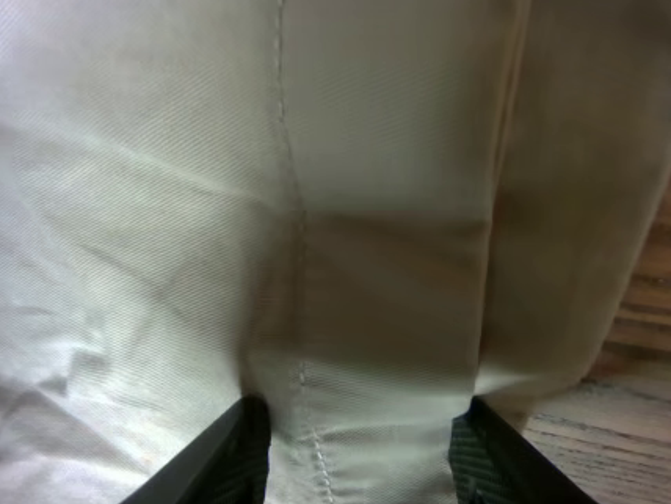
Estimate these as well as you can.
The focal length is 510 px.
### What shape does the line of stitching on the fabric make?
It makes a long, thin, slightly bent line.

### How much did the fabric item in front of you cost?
I can't tell its price from a photo.

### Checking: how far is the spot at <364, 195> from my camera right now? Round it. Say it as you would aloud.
seven centimetres

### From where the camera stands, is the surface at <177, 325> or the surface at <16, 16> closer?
the surface at <16, 16>

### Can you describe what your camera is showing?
I see a close-up of pale beige fabric with a stitched seam and some wrinkles, lying on a wooden surface, with two dark ridged gripper fingers at the bottom edge.

